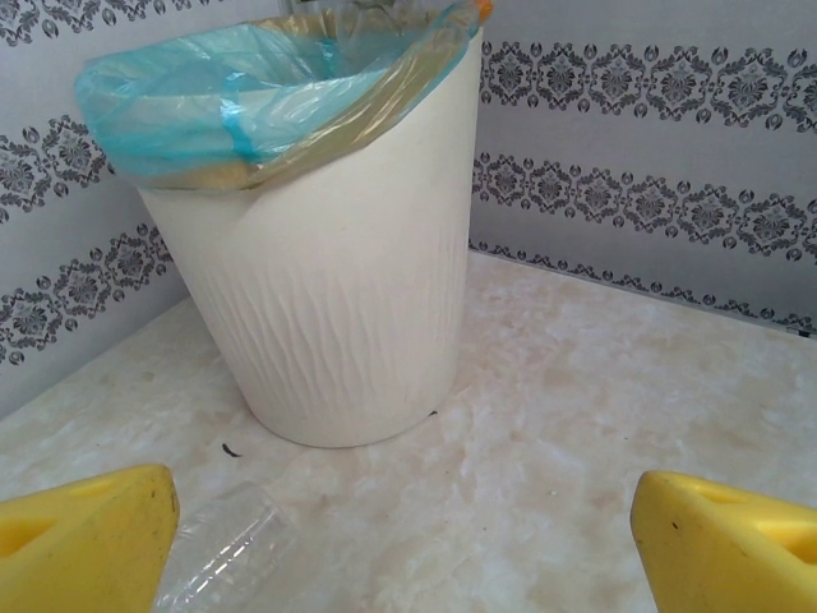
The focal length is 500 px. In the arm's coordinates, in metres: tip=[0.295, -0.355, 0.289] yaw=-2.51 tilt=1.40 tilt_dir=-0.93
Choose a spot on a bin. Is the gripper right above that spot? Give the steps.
Bin: at (346, 294)
Spot straight below the gripper: below the picture
Error right in the picture ≈ -0.043 m
Error up in the picture ≈ 0.207 m
Picture right, in the arm's axes = (cos(yaw), sin(yaw)) = (cos(-2.51), sin(-2.51)) = (-0.807, -0.590)
Picture up, in the arm's axes = (-sin(yaw), cos(yaw)) = (0.590, -0.807)
Move = error right × picture right + error up × picture up = -0.043 × (-0.807, -0.590) + 0.207 × (0.590, -0.807) = (0.157, -0.142) m
Target = tip + move = (0.295, -0.355) + (0.157, -0.142) = (0.452, -0.497) m
Length of the move = √(0.157² + (-0.142)²) = 0.212 m
Lined up (within 0.02 m)? 0.212 ≥ 0.02, so no
